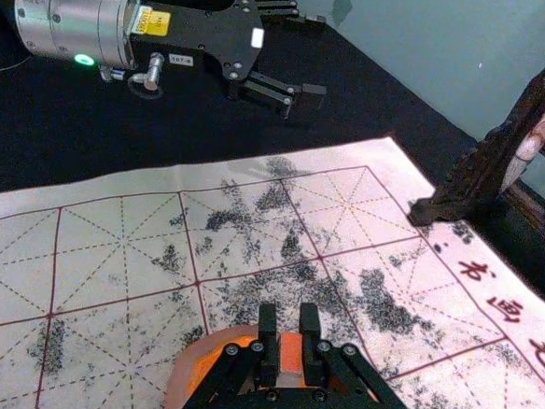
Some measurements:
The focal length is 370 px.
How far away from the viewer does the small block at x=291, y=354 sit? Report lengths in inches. 6.0 in
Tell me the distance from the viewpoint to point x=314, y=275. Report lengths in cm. 28.4 cm
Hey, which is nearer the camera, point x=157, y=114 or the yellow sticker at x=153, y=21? the yellow sticker at x=153, y=21
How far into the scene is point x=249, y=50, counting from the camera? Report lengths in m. 0.265 m
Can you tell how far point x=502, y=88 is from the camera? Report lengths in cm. 39.5 cm
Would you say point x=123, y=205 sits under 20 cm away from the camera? no
